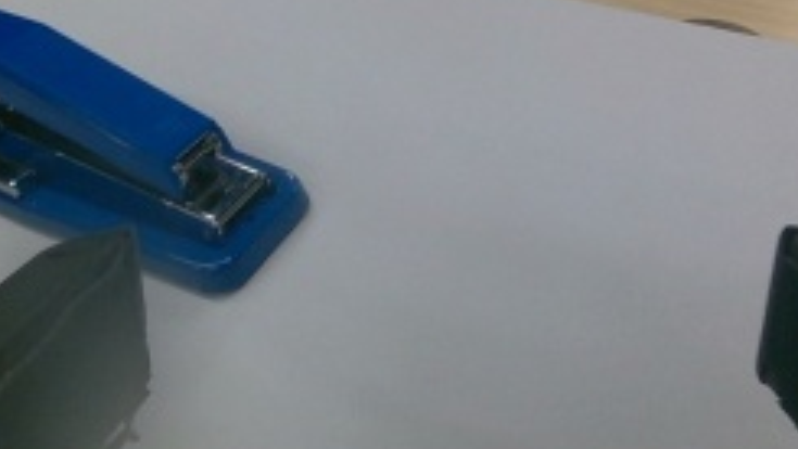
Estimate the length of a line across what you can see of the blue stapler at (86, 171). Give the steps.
Actual size ≈ 5.7 cm
Endpoints: (56, 231), (134, 77)
Size in the image = √((134 - 56)² + (231 - 77)²) = 173 px
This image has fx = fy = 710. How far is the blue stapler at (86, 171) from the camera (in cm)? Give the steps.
Distance from the camera = focal length × actual size / size in the image = 710 × 5.7 / 173 = 23.4 cm
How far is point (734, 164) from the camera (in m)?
0.23
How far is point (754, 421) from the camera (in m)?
0.17
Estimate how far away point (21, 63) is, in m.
0.22
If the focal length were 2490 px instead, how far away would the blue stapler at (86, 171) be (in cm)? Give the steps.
Distance from the camera = focal length × actual size / size in the image = 2490 × 5.7 / 173 = 82.0 cm
